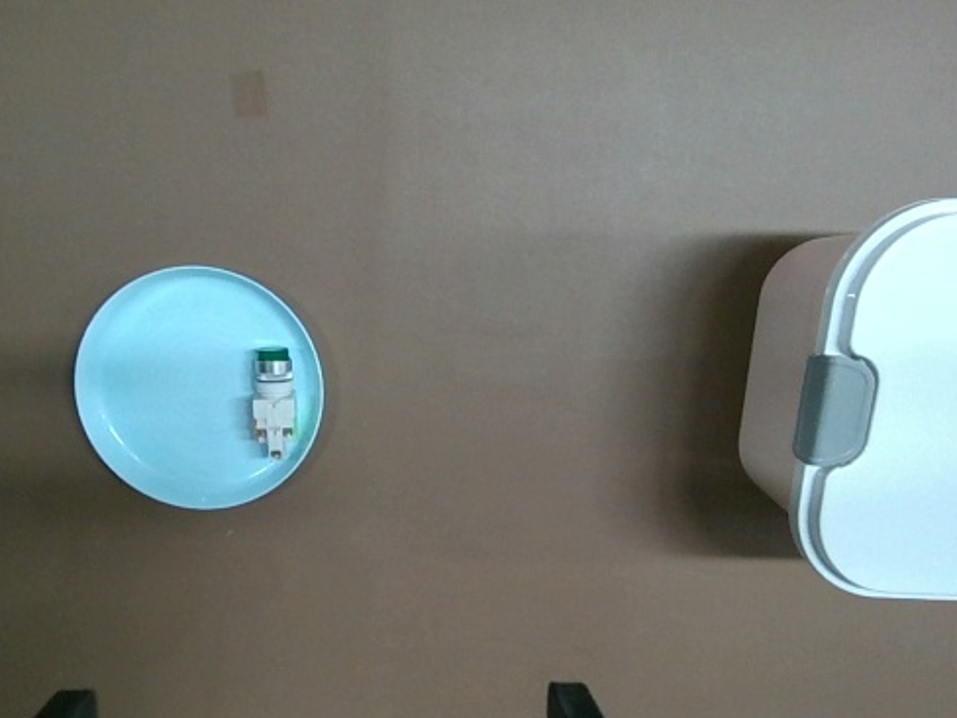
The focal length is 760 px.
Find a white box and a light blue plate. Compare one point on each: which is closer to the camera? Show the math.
White box: at (918, 430), depth ≈ 44.1 cm
Light blue plate: at (153, 389), depth ≈ 57.9 cm
Depths: 44.1 < 57.9
Closer to the camera: white box
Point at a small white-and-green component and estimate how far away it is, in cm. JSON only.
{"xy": [275, 407], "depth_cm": 55.1}
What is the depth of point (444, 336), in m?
0.576
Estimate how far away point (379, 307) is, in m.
0.570
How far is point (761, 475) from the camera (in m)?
0.551
